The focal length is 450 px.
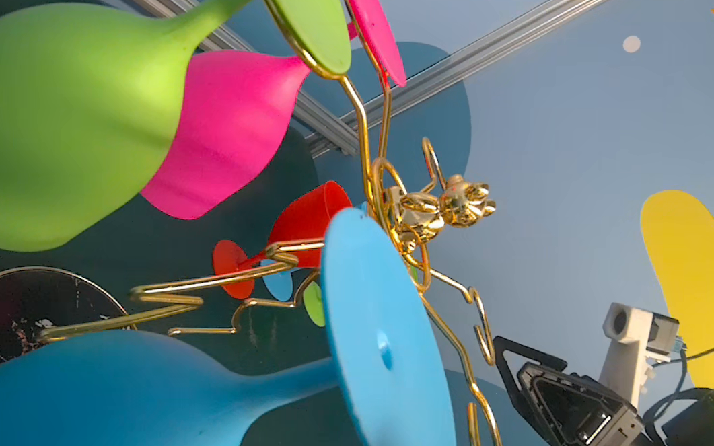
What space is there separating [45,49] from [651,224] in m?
0.810

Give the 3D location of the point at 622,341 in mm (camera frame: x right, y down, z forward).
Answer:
(233, 99, 392)

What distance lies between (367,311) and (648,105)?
32.10 inches

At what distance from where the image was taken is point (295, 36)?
0.485 feet

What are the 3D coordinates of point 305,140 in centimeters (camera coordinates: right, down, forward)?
(-10.3, -14.2, 91.1)

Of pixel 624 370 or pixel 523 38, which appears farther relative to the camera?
pixel 523 38

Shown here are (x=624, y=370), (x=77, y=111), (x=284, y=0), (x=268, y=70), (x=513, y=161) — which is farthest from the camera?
(x=513, y=161)

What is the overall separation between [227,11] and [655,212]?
0.766m

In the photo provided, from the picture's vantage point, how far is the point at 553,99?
32.07 inches

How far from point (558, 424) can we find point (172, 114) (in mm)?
351

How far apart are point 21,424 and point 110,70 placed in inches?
4.49

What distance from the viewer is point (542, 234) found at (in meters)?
0.793

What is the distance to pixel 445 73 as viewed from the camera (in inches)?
34.67

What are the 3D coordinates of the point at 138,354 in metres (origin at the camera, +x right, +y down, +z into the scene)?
(-0.072, 0.041, 0.144)

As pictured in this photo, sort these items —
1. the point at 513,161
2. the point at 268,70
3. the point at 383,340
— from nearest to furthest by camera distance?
the point at 383,340 < the point at 268,70 < the point at 513,161

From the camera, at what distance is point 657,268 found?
2.359 feet

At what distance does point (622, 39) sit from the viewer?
2.571 ft

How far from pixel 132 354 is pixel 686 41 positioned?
2.923 ft

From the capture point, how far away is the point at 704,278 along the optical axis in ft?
2.277

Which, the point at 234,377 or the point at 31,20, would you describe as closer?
the point at 234,377

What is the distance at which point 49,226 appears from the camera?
198mm

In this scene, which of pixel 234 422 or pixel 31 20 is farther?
pixel 31 20

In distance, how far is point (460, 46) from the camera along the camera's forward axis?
86.1cm
